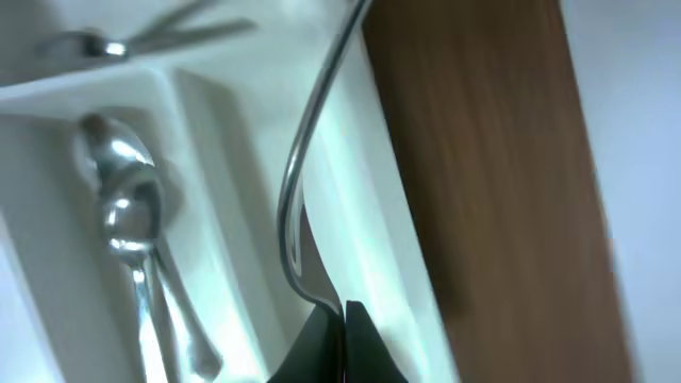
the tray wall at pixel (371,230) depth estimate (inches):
9
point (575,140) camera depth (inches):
13
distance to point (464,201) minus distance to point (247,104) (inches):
2
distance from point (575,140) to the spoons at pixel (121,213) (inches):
15
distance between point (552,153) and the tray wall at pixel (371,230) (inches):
8
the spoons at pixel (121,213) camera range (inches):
9
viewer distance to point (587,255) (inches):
13
